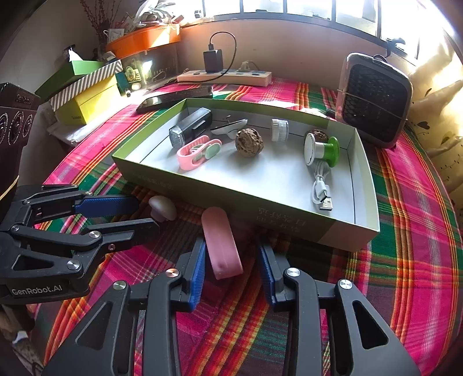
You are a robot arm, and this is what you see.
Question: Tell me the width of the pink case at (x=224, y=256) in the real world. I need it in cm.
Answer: 1.7 cm wide.

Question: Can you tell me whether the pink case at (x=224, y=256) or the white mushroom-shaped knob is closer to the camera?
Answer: Closer: the pink case

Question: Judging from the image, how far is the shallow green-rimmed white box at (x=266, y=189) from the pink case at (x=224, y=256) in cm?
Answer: 7.9 cm or so.

